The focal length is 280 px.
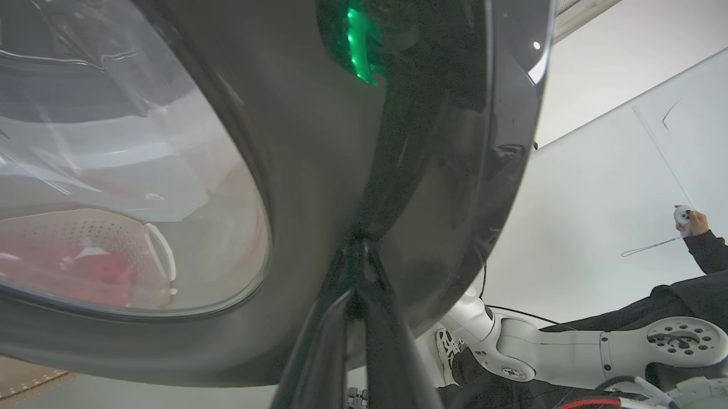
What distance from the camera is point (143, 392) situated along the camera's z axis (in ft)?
1.39

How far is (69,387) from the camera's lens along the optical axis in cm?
36.9
